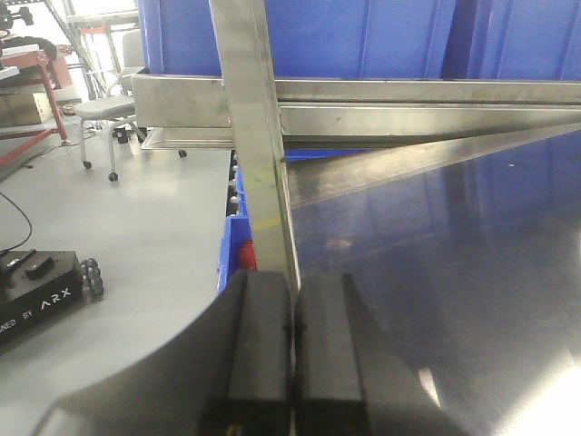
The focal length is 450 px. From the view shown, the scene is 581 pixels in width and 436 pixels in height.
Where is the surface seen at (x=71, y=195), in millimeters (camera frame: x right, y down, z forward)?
(-1284, -22, 2790)

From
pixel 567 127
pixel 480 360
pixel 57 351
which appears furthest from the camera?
pixel 57 351

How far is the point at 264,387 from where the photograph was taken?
74mm

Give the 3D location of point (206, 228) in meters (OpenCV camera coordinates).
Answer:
(-0.362, 0.144, 2.219)

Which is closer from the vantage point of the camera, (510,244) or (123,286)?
(510,244)

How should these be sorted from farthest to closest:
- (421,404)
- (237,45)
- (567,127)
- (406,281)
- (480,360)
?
(567,127) → (237,45) → (406,281) → (480,360) → (421,404)

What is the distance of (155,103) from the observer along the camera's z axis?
61.8 centimetres

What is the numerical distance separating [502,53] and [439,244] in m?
0.409

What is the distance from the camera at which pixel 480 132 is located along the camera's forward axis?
64.7 cm

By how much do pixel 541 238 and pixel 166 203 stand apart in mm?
2303

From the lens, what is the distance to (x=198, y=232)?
2.185m

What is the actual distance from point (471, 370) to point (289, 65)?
0.494m

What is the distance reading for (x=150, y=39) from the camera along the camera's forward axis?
2.044ft

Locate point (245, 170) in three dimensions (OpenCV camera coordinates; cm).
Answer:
(-4.4, -3.7, 57.5)

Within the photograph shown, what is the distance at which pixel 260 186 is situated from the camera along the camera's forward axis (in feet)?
1.875

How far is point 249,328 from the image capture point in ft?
0.293

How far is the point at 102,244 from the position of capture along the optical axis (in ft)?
7.095

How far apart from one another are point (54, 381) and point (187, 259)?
710 mm

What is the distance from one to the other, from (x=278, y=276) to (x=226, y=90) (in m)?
0.463

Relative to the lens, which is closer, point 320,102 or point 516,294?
point 516,294

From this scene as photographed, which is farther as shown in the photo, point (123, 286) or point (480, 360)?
point (123, 286)

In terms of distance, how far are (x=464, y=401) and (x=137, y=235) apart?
2119mm

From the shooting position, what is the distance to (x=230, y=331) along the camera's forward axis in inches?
3.41
